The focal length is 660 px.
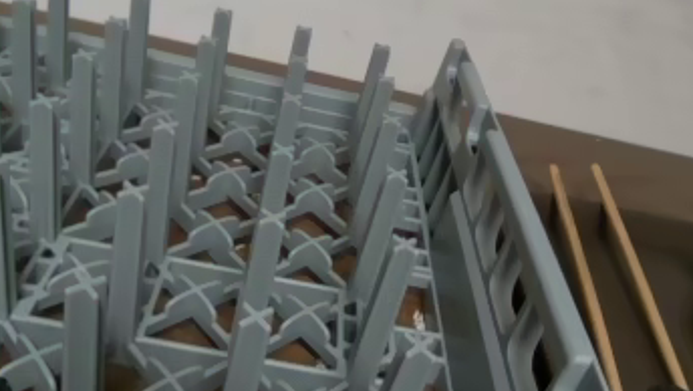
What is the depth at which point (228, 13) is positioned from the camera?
0.425 m

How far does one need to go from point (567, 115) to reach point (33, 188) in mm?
489

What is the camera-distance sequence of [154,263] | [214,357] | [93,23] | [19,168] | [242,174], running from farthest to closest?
[93,23] > [242,174] > [19,168] > [154,263] > [214,357]

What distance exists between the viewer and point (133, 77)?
1.441ft

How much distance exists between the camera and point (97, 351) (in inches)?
8.20

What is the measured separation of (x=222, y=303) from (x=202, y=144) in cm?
12.6

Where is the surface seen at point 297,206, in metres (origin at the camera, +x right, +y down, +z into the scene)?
(-0.030, 0.007, 0.391)

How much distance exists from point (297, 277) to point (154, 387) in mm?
117

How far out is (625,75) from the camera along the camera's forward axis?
0.608 metres

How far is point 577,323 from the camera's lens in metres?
0.229

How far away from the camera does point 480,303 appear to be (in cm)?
29.7

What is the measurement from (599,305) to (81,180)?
30.7 centimetres

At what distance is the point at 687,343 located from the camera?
1.298 ft

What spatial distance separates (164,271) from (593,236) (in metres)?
0.307

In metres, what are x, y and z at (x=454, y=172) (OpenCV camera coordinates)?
(0.063, -0.014, 0.384)

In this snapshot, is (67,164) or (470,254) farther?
(67,164)

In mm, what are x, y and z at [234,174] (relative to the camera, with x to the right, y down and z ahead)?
(-67, -13, 390)

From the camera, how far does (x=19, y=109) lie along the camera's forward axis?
1.293ft

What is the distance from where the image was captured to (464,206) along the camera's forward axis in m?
0.356

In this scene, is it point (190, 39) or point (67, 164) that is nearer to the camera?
point (67, 164)

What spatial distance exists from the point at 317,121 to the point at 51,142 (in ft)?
0.751

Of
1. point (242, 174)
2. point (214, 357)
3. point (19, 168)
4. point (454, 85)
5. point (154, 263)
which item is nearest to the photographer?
point (214, 357)

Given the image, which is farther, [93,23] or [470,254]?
[93,23]
